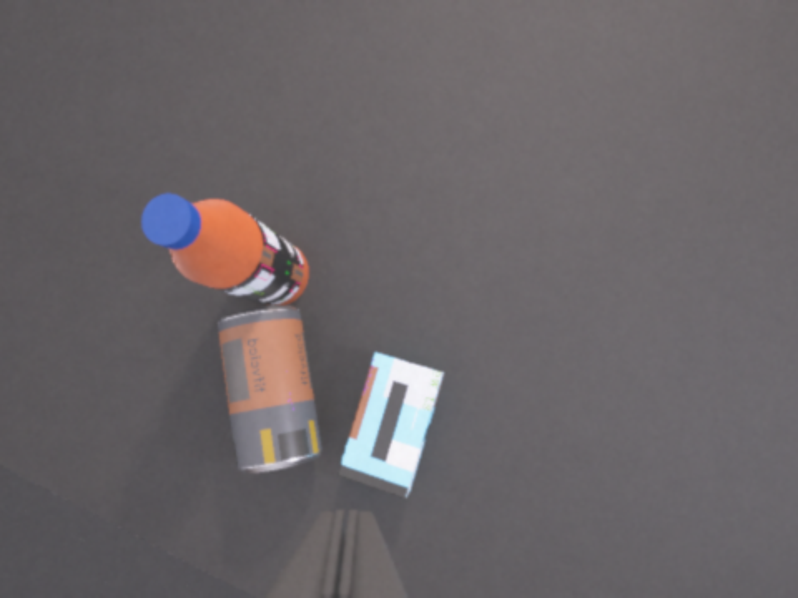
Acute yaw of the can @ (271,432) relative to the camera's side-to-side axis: 80 deg
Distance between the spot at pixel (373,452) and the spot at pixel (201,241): 0.21 meters
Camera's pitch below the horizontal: 79 deg
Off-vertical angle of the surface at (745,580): 90 deg
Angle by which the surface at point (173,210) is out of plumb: 90 deg
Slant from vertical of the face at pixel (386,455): 90 deg
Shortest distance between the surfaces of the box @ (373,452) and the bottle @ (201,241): 0.09 meters
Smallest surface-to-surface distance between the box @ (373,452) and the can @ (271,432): 0.02 meters
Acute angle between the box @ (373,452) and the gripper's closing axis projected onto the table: 73 deg
